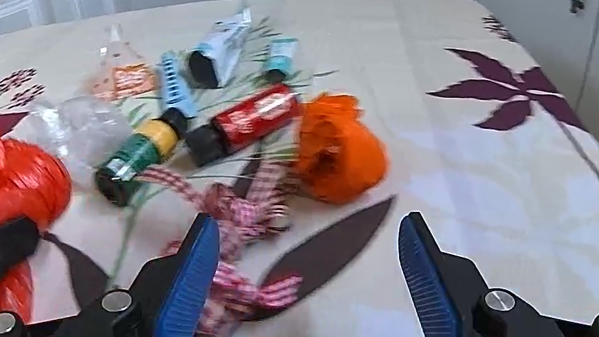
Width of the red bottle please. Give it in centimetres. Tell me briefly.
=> Close to 2 cm.
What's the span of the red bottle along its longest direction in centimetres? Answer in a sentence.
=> It's about 7 cm long.
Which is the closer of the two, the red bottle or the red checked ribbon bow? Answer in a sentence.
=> The nearer one is the red checked ribbon bow.
